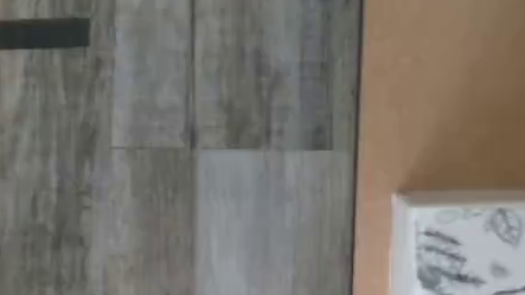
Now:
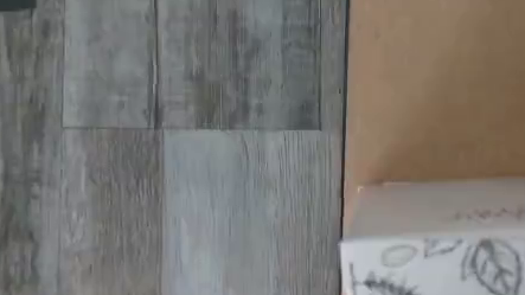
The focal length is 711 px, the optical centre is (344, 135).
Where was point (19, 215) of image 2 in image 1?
[71, 222]
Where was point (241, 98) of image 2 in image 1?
[264, 123]
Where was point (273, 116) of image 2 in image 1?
[291, 138]
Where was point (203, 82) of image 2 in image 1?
[232, 109]
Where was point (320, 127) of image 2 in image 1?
[331, 147]
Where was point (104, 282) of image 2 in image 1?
[144, 281]
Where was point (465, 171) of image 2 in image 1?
[456, 182]
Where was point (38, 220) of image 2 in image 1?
[87, 227]
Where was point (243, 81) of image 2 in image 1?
[266, 108]
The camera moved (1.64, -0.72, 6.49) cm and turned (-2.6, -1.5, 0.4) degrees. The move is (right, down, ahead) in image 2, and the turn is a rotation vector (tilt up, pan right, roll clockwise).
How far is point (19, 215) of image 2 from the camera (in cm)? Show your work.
Same point in image 1: (71, 222)
Lens distortion: small
Corrected for the turn = (71, 222) rotated by (2.6, 1.5, -0.4) degrees = (94, 191)
Parallax in x = 94 − 19 = 75 px
Pixels from centre = 94 − 344 = -250 px
Depth = (focal length × move right − pixels from centre × move ahead) ÷ parallax = (711 × 1.64 − (-250) × 6.49) ÷ 75 = (1166.04 − (-1622.5)) ÷ 75 = 2788.54 ÷ 75 = 37.2 cm
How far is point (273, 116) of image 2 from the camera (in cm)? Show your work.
Same point in image 1: (291, 138)
Lens distortion: small
Corrected for the turn = (291, 138) rotated by (2.6, 1.5, -0.4) degrees = (310, 106)
Parallax in x = 310 − 273 = 37 px
Pixels from centre = 310 − 344 = -34 px
Depth = (focal length × move right − pixels from centre × move ahead) ÷ parallax = (711 × 1.64 − (-34) × 6.49) ÷ 37 = (1166.04 − (-220.66)) ÷ 37 = 1386.7 ÷ 37 = 37.5 cm
